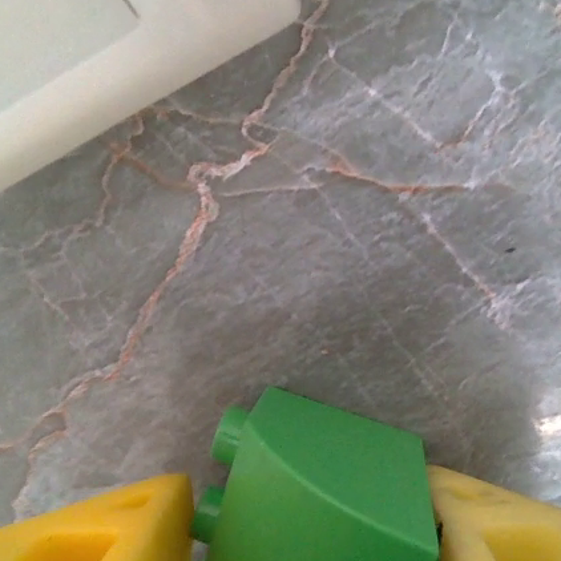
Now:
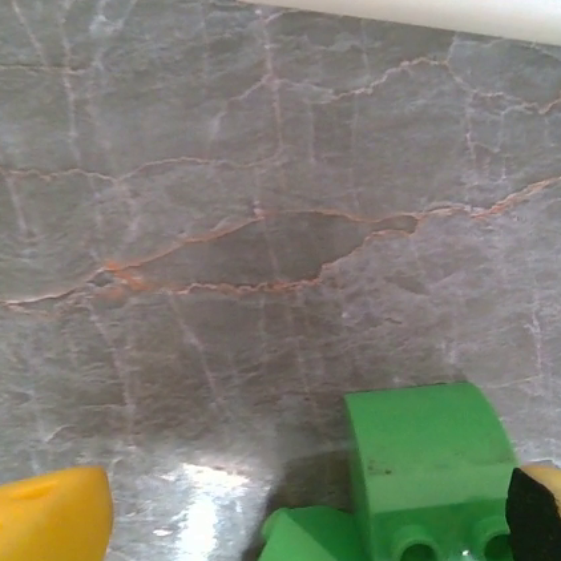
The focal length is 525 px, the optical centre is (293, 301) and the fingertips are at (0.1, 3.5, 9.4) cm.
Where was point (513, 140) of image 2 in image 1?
[92, 273]
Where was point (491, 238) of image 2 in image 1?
[142, 389]
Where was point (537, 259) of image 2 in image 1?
[206, 383]
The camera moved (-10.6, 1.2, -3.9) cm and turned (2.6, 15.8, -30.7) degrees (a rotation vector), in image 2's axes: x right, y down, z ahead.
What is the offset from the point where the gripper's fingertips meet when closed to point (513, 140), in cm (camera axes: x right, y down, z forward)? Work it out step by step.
Match in image 1: (92, 273)
Lens distortion: small
With the camera's turn undone = (92, 273) rotated by (-2.6, -15.8, 30.7) degrees = (-44, 139)
Shift in x = -44 - 513 = -557 px
Pixels from centre = -44 - 293 = -337 px
Depth = (focal length * move right - pixels from centre * move ahead) / shift = (525 * (-10.6) - (-337) * (-3.9)) / (-557) = (-5565 - 1314.3) / (-557) = -6879.3 / (-557) = 12.4 cm
Right of the camera = (x - centre x) * depth / focal length = (513 - 293) * 12.4 / 525 = 5.2 cm
Down from the camera = (y - centre y) * depth / focal length = (140 - 301) * 12.4 / 525 = -3.8 cm
Offset = (right, down, depth) - fingertips = (5.2, -3.8, 12.4) - (0.1, 3.5, 9.4) = (5.1, -7.3, 3.0) cm
Between the fingers? no
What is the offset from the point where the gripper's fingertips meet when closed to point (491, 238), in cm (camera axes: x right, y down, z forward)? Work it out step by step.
Match in image 1: (142, 389)
Lens distortion: small
With the camera's turn undone = (142, 389) rotated by (-2.6, -15.8, 30.7) degrees = (-63, 282)
Shift in x = -63 - 491 = -554 px
Pixels from centre = -63 - 293 = -356 px
Depth = (focal length * move right - pixels from centre * move ahead) / shift = (525 * (-10.6) - (-356) * (-3.9)) / (-554) = (-5565 - 1388.4) / (-554) = -6953.4 / (-554) = 12.6 cm
Right of the camera = (x - centre x) * depth / focal length = (491 - 293) * 12.6 / 525 = 4.8 cm
Down from the camera = (y - centre y) * depth / focal length = (238 - 301) * 12.6 / 525 = -1.5 cm
Offset = (right, down, depth) - fingertips = (4.8, -1.5, 12.6) - (0.1, 3.5, 9.4) = (4.7, -5.0, 3.2) cm
Between the fingers? no
